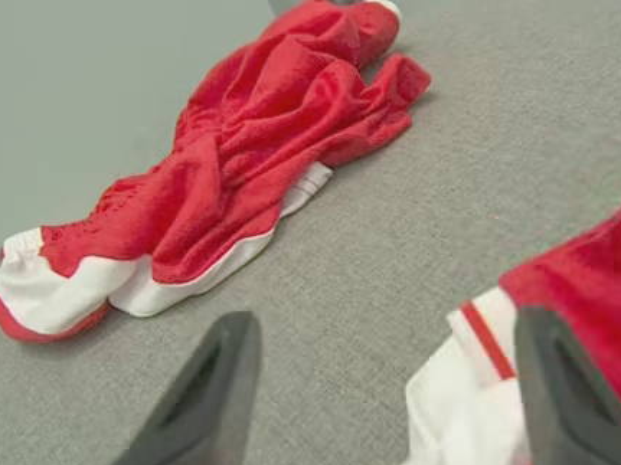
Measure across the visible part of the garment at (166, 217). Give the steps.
True size ≈ 27.3 cm
Opposite edges: (20, 339), (398, 24)
Size in pixels = sqrt((398 - 20)^2 + (339 - 24)^2) = 492 px
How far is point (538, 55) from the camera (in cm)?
36.5
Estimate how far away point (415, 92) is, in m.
0.36
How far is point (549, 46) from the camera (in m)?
0.37
